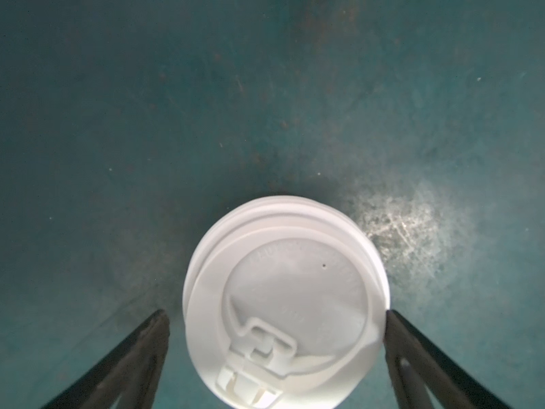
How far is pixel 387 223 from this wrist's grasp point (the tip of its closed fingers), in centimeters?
6.3

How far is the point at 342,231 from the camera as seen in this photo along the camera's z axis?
0.084 metres

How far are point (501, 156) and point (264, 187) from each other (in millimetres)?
98

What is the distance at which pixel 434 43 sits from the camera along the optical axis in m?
0.084

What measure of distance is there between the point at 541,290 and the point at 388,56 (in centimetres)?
12.0

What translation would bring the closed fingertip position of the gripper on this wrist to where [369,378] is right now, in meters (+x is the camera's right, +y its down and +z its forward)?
(0.048, 0.034, 0.021)

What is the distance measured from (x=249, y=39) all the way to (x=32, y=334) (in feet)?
0.540

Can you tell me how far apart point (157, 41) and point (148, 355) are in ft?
0.352

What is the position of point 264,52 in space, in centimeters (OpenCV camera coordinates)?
(-0.3, -5.4, 8.6)

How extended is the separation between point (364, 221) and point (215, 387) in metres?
0.087

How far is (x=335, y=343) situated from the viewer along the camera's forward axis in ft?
0.296

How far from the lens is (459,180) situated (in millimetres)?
94

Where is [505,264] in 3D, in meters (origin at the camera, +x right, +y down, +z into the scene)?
(0.104, 0.025, 0.102)

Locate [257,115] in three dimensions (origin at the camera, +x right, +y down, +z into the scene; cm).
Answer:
(-0.6, -3.3, 9.1)

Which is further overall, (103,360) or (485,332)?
(485,332)

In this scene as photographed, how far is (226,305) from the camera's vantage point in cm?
8.8

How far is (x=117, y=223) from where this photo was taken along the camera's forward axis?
4.02 inches

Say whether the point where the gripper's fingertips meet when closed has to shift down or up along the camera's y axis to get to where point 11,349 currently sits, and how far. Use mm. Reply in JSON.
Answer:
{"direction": "down", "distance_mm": 20}

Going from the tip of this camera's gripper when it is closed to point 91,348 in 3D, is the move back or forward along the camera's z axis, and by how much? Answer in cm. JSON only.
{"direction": "forward", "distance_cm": 2.0}

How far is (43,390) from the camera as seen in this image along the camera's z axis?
4.83 inches

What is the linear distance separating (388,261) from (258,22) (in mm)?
106

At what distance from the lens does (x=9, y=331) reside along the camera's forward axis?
0.379 ft

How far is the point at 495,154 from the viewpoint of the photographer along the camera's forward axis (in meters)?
0.092

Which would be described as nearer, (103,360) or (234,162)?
(103,360)
